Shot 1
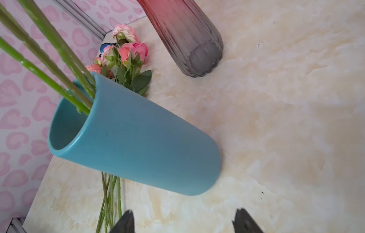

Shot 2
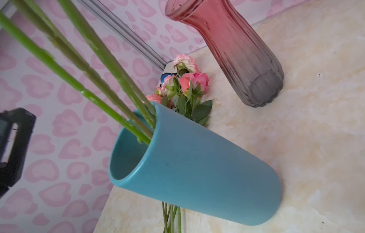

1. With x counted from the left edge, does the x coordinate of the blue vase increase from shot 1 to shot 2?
yes
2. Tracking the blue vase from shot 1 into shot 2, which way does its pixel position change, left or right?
right
